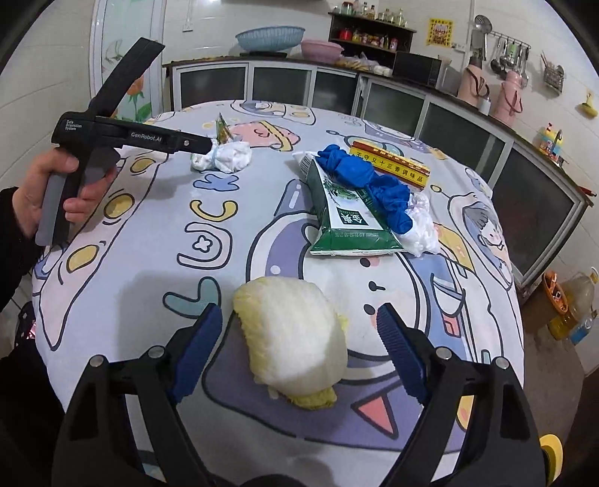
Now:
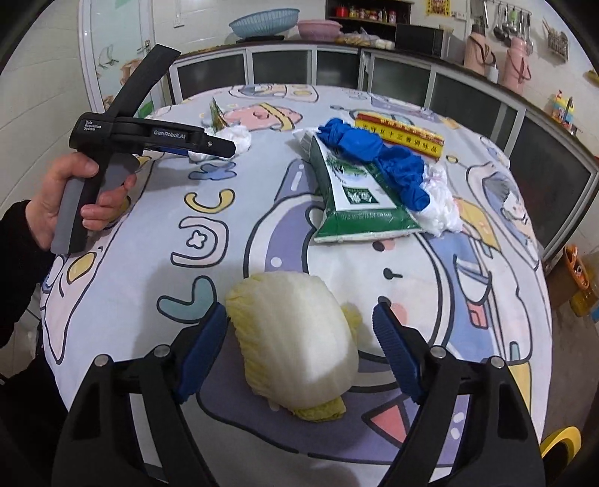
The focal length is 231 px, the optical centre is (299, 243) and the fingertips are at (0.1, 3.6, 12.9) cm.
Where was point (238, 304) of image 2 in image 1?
[245, 302]
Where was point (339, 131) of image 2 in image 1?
[337, 157]
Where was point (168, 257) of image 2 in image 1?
[174, 257]
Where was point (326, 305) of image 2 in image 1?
[323, 309]
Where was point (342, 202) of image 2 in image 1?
[336, 222]
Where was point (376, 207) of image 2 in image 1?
[365, 228]
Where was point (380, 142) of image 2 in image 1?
[372, 170]
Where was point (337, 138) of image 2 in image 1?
[334, 164]
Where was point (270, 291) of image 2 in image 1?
[275, 292]
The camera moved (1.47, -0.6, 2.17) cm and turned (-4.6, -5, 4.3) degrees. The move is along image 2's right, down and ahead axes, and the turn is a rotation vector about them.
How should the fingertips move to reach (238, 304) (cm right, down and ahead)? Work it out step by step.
Match in image 1: (245, 302)
Lens distortion: small
Without the rotation = (245, 302) rotated by (4.6, 5, -4.3) degrees = (270, 285)
Shift in x = 270 - 238 = 32 px
Pixels from centre = 270 - 299 = -29 px
Depth = (focal length × move right - pixels from centre × move ahead) / shift = (231 × 1.47 - (-29) × 2.17) / 32 = (339.57 - (-62.93)) / 32 = 402.5 / 32 = 12.6 cm
Right of the camera ≈ -3.5 cm
Down from the camera ≈ 3.5 cm
Offset = (right, down, depth) - fingertips = (-3.5, 3.5, 12.6) - (0.1, 3.6, 12.9) = (-3.6, -0.1, -0.3) cm
Is that point where the fingertips would close? maybe
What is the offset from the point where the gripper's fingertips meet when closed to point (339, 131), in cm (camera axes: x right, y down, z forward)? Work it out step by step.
Match in image 1: (337, 157)
Lens distortion: too large to triangulate
Depth ≈ 20.9 cm
Right of the camera ≈ 4.0 cm
Down from the camera ≈ -11.2 cm
Offset = (right, down, depth) - fingertips = (4.0, -11.2, 20.9) - (0.1, 3.6, 12.9) = (3.9, -14.8, 8.0) cm
Is that point where the fingertips would close? no
